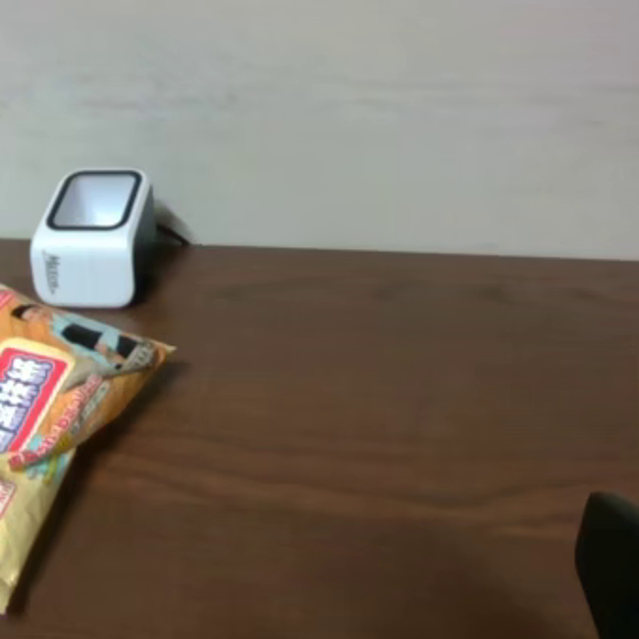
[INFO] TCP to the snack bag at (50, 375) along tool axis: 0.23 m
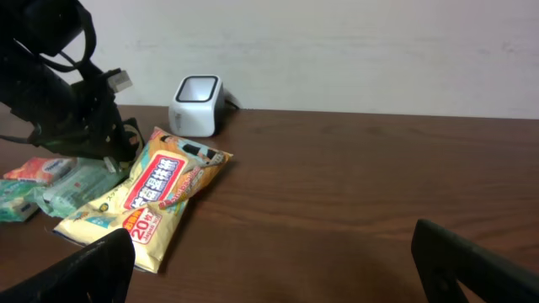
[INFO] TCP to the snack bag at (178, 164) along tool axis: 0.23 m
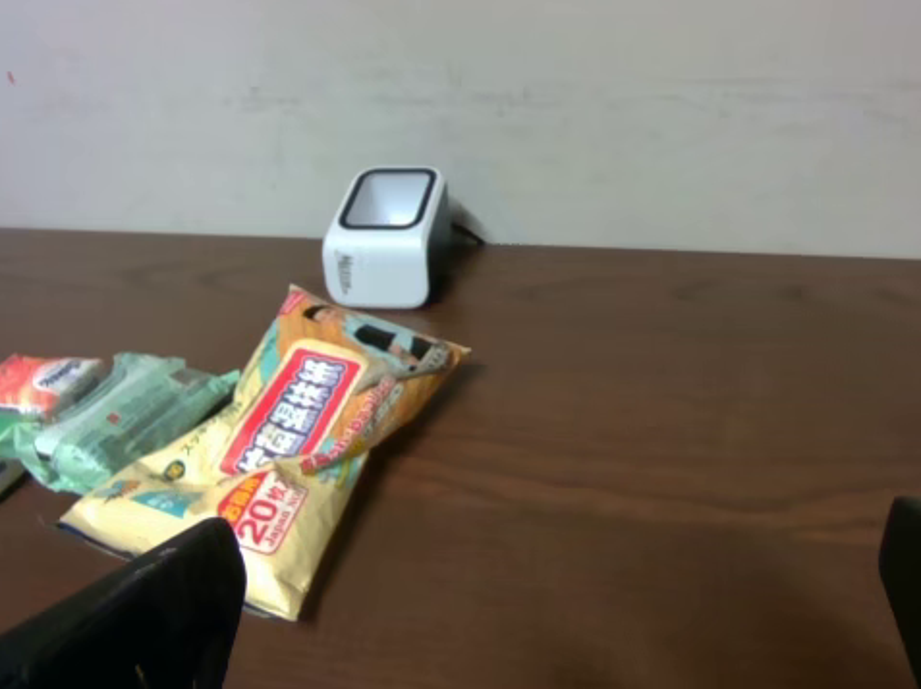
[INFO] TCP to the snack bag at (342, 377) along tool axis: 0.23 m
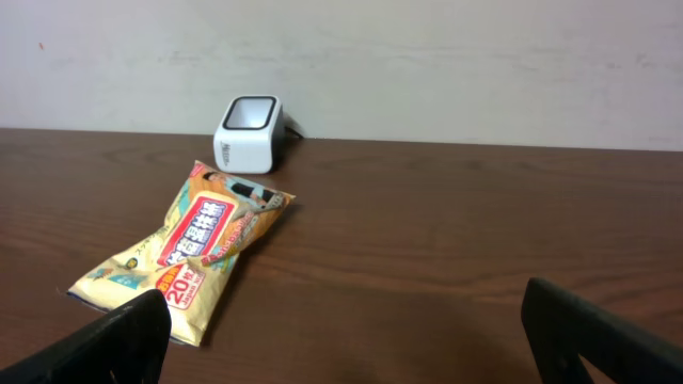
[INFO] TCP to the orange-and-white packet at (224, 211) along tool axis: 0.23 m
